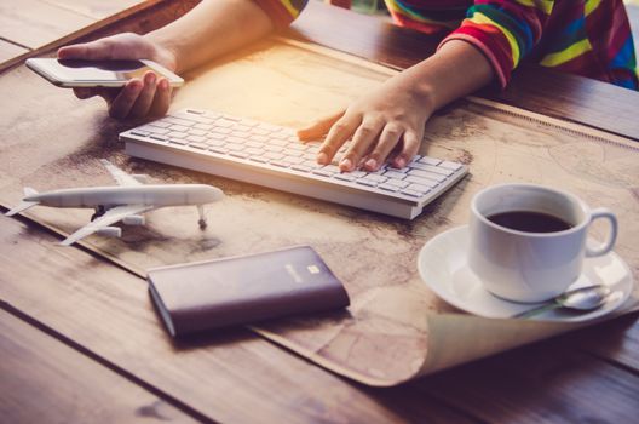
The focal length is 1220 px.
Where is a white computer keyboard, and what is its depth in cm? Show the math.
Position in the image: (287, 162)
Edges: (120, 133), (447, 189)
Span in pixels = √((447 − 120)² + (189 − 133)²) = 332 px
Actual span ≈ 25.7 cm
Depth = focal length × actual span / span in pixels = 1220 × 25.7 / 332 = 94.4 cm
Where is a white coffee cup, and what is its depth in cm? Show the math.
Position in the image: (531, 250)
Edges: (468, 250), (616, 231)
Span in pixels = √((616 − 468)² + (250 − 231)²) = 149 px
Actual span ≈ 9.5 cm
Depth = focal length × actual span / span in pixels = 1220 × 9.5 / 149 = 77.8 cm
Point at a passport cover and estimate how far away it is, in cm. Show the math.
Position in the image: (245, 290)
Edges: (153, 299), (337, 280)
Span in pixels = √((337 − 153)² + (299 − 280)²) = 185 px
Actual span ≈ 12.0 cm
Depth = focal length × actual span / span in pixels = 1220 × 12.0 / 185 = 79.1 cm
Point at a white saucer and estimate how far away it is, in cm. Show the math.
Position in the image: (483, 303)
Edges: (420, 271), (628, 293)
Span in pixels = √((628 − 420)² + (293 − 271)²) = 209 px
Actual span ≈ 14.0 cm
Depth = focal length × actual span / span in pixels = 1220 × 14.0 / 209 = 81.7 cm
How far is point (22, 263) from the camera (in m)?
0.834
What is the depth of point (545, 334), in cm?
76.7
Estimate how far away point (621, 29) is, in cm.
127.5
